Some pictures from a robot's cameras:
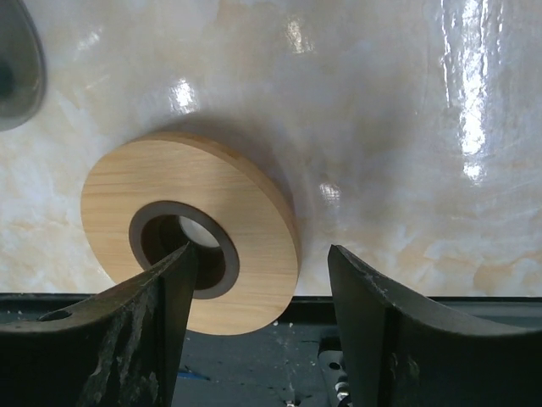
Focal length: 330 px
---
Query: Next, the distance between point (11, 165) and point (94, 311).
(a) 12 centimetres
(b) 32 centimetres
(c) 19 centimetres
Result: c
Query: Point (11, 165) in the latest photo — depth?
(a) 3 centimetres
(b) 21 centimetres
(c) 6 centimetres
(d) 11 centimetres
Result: b
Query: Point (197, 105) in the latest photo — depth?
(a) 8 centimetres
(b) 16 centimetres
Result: b
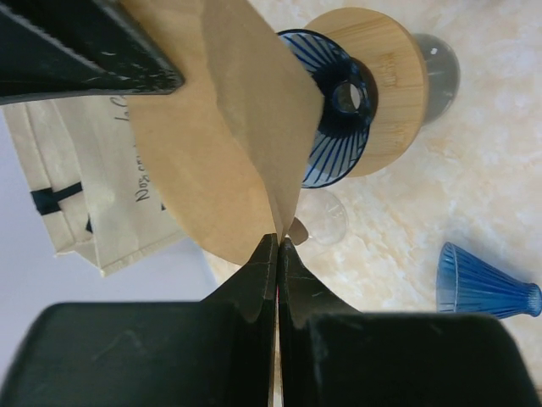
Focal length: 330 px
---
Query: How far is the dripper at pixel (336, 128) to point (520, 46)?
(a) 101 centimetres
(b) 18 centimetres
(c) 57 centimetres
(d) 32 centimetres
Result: b
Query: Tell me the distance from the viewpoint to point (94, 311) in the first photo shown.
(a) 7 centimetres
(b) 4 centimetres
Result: a
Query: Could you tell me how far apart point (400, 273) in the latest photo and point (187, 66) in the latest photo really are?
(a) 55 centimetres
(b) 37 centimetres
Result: b
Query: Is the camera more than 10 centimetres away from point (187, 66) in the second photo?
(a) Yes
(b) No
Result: a
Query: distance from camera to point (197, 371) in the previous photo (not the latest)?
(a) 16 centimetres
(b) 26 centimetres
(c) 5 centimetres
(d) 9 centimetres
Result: b
